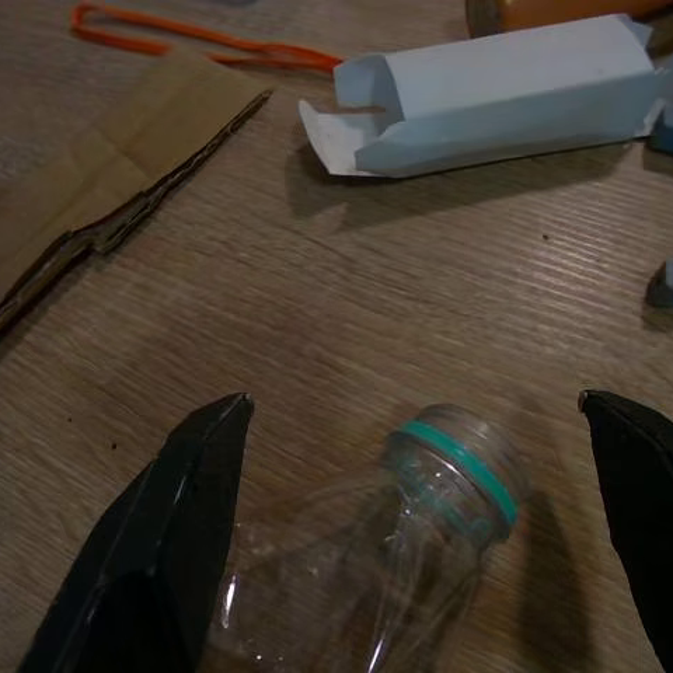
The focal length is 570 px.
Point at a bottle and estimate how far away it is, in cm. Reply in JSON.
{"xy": [351, 578], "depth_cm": 9.6}
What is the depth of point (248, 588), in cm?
9.8
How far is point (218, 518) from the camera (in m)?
0.085
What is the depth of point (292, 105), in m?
0.178
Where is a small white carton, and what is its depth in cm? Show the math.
Pixel: (572, 84)
Opposite edges: (306, 129), (655, 71)
Span in the image = sqrt((655 - 306)**2 + (129 - 71)**2) = 354 px
Physical span ~ 9.4 cm
Depth = focal length * physical span / span in the image = 570 * 9.4 / 354 = 15.1 cm
